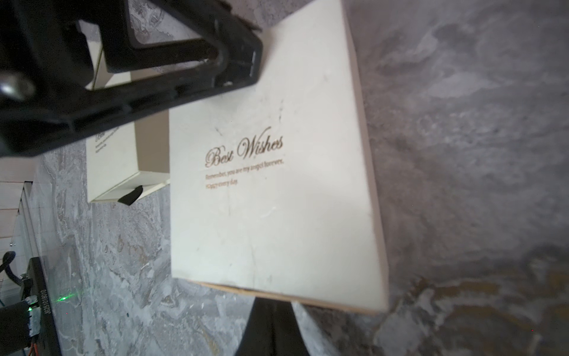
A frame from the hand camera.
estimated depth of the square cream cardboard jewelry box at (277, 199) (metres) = 0.076
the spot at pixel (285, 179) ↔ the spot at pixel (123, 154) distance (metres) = 0.121
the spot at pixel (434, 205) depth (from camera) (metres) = 0.075
